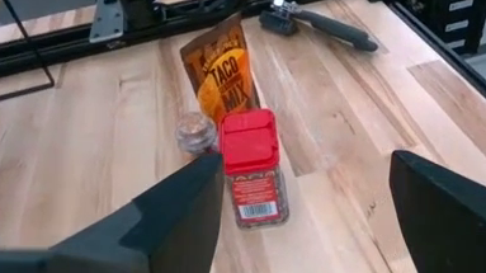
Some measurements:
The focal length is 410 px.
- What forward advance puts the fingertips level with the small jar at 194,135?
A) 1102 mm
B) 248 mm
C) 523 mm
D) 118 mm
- B
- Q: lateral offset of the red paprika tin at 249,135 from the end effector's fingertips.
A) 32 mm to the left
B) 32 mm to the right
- A
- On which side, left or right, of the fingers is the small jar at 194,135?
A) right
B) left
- B
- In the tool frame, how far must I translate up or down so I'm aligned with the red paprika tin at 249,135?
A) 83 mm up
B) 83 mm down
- B
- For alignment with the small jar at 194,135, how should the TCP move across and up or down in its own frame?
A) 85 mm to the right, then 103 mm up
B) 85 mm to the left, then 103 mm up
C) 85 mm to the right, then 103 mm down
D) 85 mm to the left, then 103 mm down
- D
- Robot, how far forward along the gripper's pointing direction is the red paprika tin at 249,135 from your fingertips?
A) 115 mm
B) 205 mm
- B
